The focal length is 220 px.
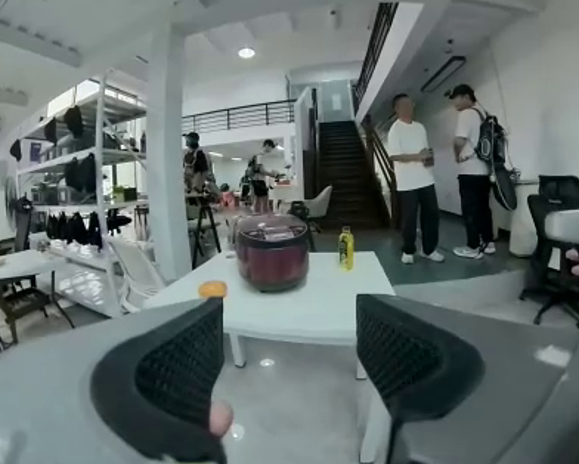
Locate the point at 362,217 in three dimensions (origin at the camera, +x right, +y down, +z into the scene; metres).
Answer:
(1.323, -0.232, 3.930)

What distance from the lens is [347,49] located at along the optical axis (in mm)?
5113

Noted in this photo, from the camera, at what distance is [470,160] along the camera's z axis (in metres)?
1.726

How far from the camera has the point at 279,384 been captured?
1.188m

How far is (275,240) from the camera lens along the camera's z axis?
0.651m

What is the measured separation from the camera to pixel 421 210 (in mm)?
2012

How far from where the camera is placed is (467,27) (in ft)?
4.765

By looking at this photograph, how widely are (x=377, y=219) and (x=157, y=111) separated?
3.598 metres

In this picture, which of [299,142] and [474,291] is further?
[299,142]

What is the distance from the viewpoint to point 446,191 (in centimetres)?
360.7

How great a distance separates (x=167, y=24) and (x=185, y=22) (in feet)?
0.565

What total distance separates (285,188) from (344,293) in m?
3.035

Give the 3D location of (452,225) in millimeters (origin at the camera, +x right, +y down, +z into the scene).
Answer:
(2531, -19, 3048)

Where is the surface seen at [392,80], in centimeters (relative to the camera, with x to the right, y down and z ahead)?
(162.6, -227.7, 275.2)

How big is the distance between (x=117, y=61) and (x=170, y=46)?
933 mm

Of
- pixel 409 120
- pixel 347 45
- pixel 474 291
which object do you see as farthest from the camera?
pixel 347 45

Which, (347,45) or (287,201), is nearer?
(287,201)

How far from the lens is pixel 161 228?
1.713 m

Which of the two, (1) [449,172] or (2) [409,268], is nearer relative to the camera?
(2) [409,268]

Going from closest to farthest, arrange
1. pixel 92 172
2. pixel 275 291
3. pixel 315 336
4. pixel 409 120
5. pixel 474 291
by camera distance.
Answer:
1. pixel 315 336
2. pixel 275 291
3. pixel 92 172
4. pixel 474 291
5. pixel 409 120

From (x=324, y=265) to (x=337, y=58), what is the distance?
22.633 feet

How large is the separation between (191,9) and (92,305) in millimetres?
2779

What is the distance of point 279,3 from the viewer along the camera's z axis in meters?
1.198
